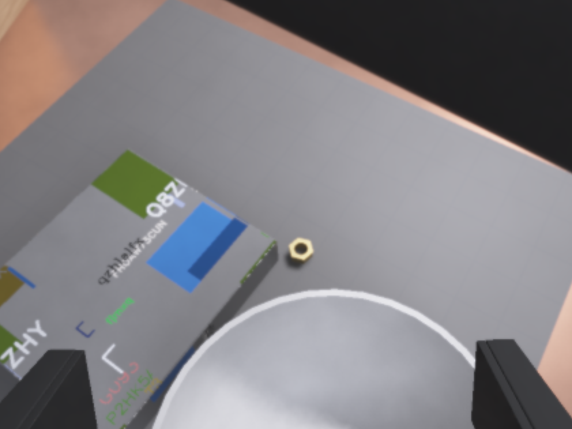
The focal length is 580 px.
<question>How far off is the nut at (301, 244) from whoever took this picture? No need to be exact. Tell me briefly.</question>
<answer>The camera is 354 millimeters from the nut at (301, 244).</answer>
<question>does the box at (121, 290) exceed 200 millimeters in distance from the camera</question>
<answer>Yes.</answer>
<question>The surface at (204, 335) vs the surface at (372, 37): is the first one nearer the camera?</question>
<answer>Yes.</answer>
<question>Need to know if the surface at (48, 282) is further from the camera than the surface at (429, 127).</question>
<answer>No.</answer>
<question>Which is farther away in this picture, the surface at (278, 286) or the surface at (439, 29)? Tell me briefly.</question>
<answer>The surface at (439, 29) is more distant.</answer>
